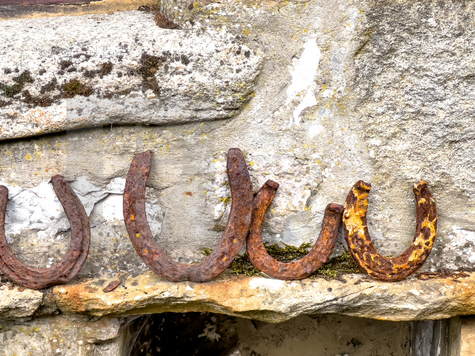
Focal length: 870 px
Question: The dark brown horseshoe @ [159, 254] width (cm)?
Answer: Roughly 15.7 cm.

Question: Tell me the width of the orange rusty horseshoe @ [369, 250] in the real world. I need it in cm.
Answer: Roughly 11.5 cm.

Question: distance from camera to the dark brown horseshoe @ [159, 254] (cm)?
Answer: Roughly 110.9 cm.

